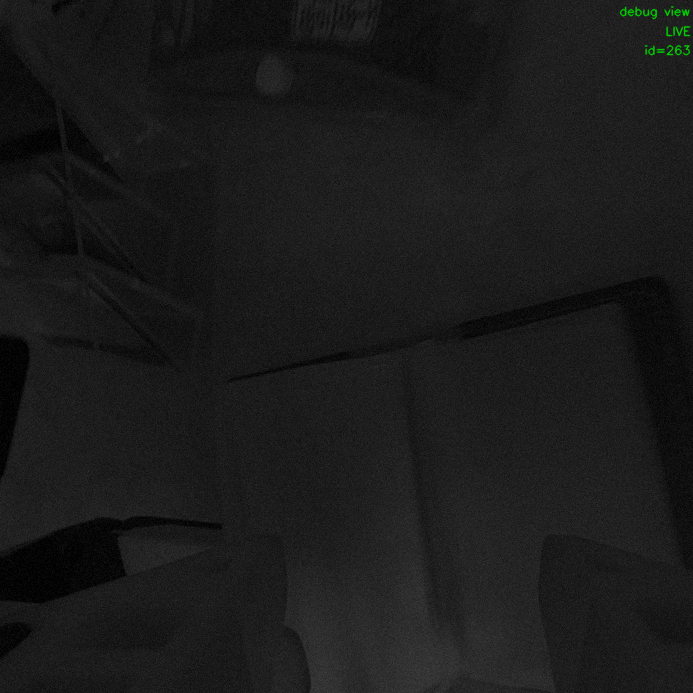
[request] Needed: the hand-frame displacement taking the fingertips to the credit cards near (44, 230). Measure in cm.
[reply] 14.1 centimeters to the left, 1.7 centimeters up and 15.0 centimeters forward.
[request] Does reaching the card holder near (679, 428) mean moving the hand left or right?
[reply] Right.
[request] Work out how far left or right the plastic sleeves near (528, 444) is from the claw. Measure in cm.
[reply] 3.1 centimeters to the right.
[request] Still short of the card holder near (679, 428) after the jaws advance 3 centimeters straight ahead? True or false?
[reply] True.
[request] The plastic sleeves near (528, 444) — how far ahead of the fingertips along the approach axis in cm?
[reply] 5.7 centimeters.
